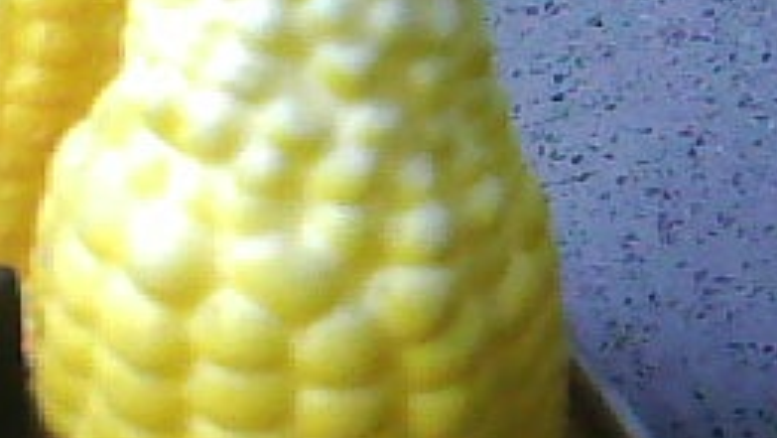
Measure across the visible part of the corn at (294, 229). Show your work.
Actual span ≈ 3.5 cm
Opposite edges: (40, 229), (549, 229)
Span in the image = 549 - 40 = 509 px
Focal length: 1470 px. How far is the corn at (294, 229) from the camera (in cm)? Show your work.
Distance from the camera = focal length * actual span / span in the image = 1470 * 3.5 / 509 = 10.1 cm
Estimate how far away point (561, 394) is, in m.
0.108
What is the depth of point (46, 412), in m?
0.107
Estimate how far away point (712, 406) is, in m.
0.289
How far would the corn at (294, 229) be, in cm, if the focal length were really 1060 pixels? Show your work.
Distance from the camera = focal length * actual span / span in the image = 1060 * 3.5 / 509 = 7.3 cm
